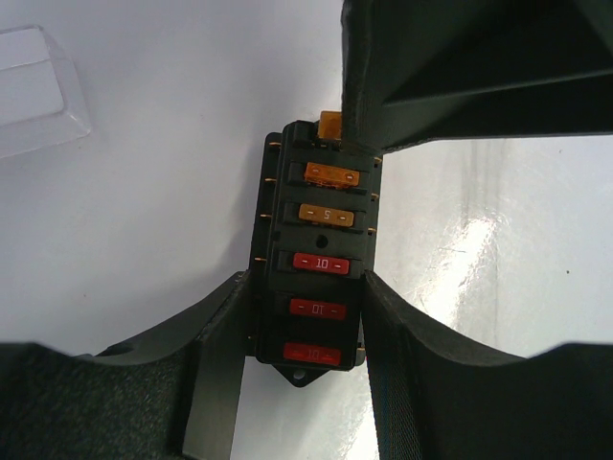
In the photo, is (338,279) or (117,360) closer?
(117,360)

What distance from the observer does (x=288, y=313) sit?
0.127m

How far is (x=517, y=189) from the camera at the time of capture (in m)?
0.181

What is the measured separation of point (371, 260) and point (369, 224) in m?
0.014

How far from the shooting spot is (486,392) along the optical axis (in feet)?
0.146

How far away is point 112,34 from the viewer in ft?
0.515

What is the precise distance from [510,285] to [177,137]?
0.541 feet

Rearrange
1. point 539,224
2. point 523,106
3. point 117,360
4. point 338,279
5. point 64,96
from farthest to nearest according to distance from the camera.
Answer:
point 539,224 > point 64,96 > point 338,279 > point 523,106 > point 117,360

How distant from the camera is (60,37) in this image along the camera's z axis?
0.504 ft

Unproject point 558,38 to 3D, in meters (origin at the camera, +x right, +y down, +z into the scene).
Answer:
(0.042, -0.032, 0.062)

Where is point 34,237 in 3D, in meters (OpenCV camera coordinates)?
(-0.105, 0.002, 0.144)

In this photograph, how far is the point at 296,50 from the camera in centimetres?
16.9

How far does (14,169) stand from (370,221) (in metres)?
0.140

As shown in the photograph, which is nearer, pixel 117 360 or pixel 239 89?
pixel 117 360

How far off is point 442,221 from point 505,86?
0.354ft

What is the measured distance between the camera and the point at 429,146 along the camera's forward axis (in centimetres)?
17.6

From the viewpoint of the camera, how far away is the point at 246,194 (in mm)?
159

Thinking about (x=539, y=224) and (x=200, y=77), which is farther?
(x=539, y=224)

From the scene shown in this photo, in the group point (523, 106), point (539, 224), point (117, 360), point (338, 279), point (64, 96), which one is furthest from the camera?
point (539, 224)

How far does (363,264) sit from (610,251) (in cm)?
14.3

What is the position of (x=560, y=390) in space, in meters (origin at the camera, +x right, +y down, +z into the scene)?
(0.023, 0.014, 0.033)

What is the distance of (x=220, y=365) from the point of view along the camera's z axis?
0.090 metres

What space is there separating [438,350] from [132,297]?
0.404 feet
